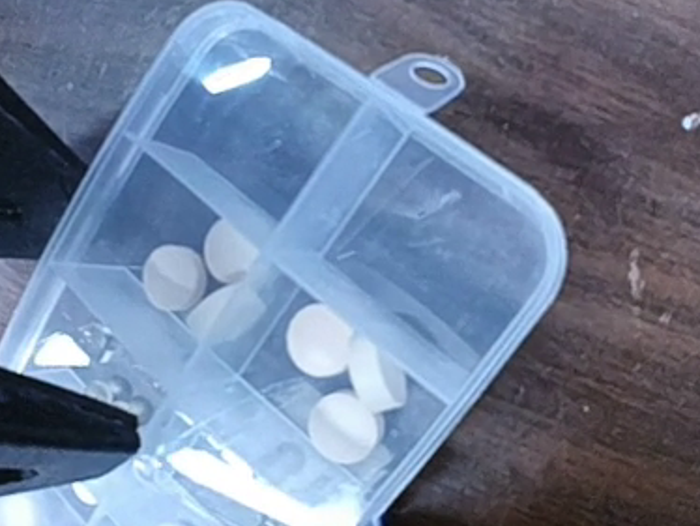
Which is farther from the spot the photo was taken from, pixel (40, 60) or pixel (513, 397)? pixel (40, 60)
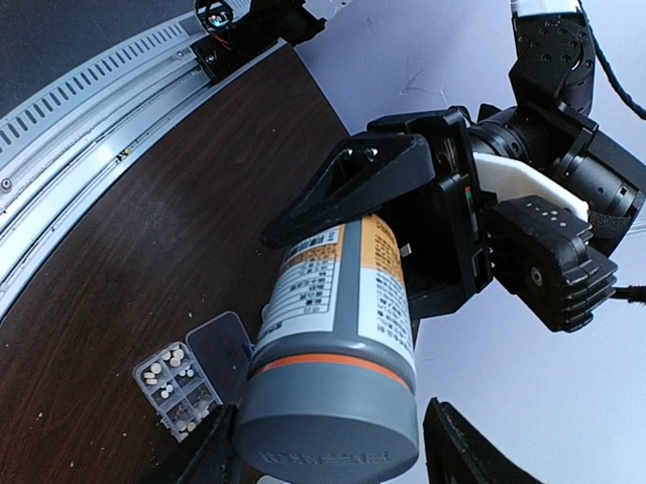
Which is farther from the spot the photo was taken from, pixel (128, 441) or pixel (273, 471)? pixel (128, 441)
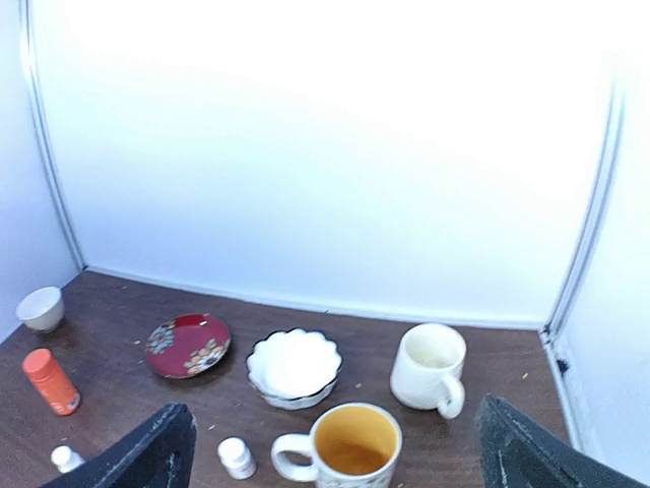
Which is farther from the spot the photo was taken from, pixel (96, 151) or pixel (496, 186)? pixel (96, 151)
